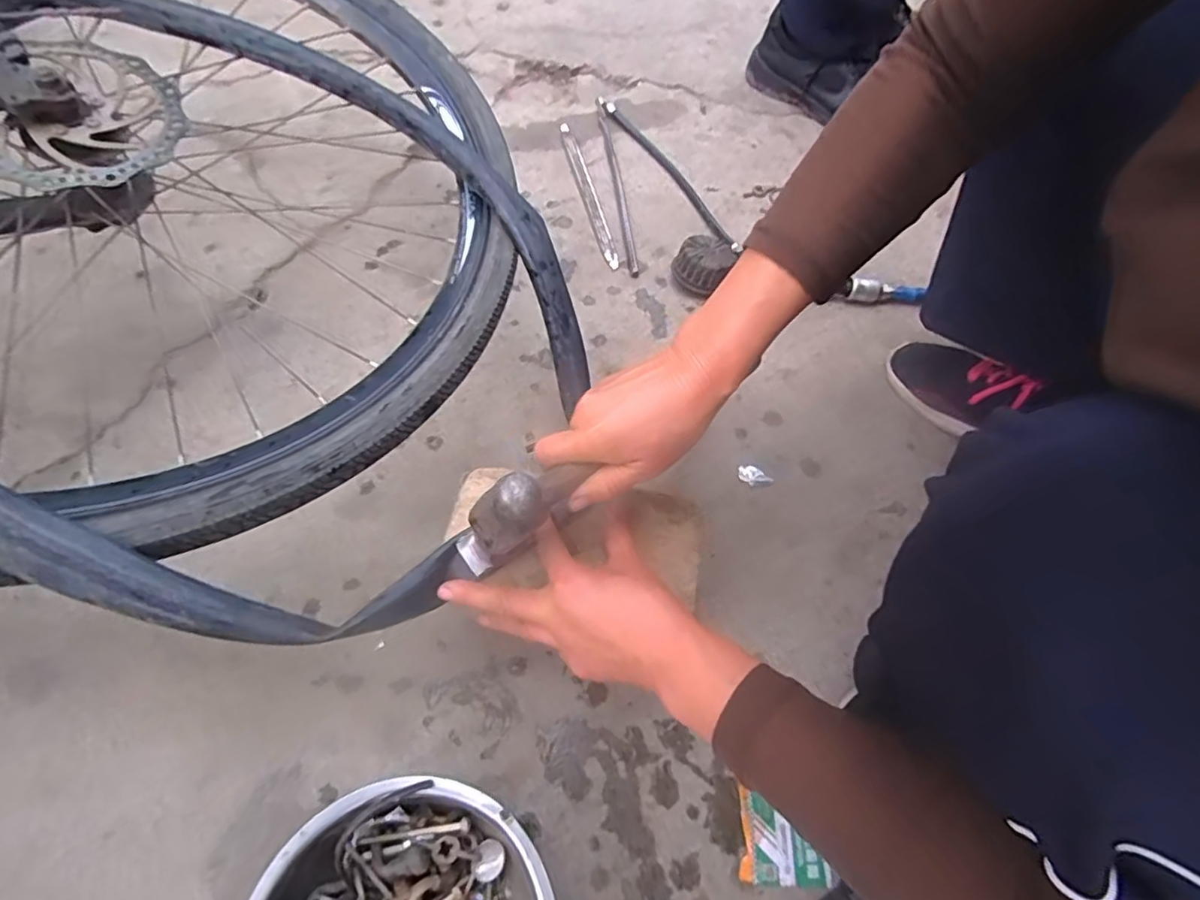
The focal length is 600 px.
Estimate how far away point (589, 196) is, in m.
0.807
